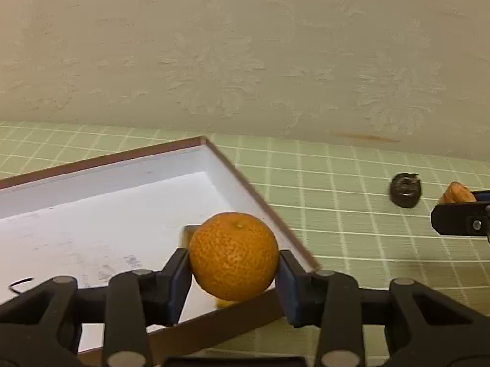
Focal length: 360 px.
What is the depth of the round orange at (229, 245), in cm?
14.6
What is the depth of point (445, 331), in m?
0.06
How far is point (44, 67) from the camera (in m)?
0.48
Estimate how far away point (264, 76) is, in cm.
46.6
